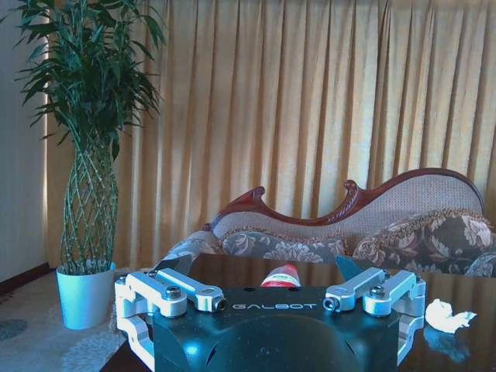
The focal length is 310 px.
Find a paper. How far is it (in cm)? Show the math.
Location: (449, 316)
Endpoints: (443, 332), (451, 309)
Span in pixels = √((451 - 443)² + (332 - 309)²) = 24 px
True span ≈ 3.7 cm
Depth = focal length · true span / span in pixels = 310 · 3.7 / 24 = 47.8 cm
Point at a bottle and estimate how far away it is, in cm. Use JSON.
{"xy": [283, 274], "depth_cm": 49.6}
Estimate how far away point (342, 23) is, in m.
2.329
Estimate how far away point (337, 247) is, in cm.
168.7
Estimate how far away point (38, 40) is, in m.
2.359
